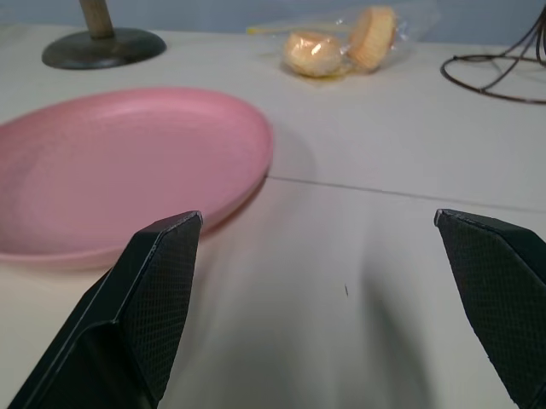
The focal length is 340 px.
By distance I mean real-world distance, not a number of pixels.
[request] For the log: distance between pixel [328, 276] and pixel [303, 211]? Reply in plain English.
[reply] Roughly 1.9 inches in a straight line.
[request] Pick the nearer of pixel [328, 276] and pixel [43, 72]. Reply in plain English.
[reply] Pixel [328, 276], it seems.
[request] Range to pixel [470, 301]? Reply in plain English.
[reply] The camera is 3.4 inches from pixel [470, 301].
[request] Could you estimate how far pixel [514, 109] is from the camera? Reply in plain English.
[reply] Its depth is about 12.7 inches.
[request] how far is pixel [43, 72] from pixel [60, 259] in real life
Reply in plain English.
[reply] Somewhere around 14.6 inches.
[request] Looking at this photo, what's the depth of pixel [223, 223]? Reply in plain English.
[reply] Approximately 7.7 inches.
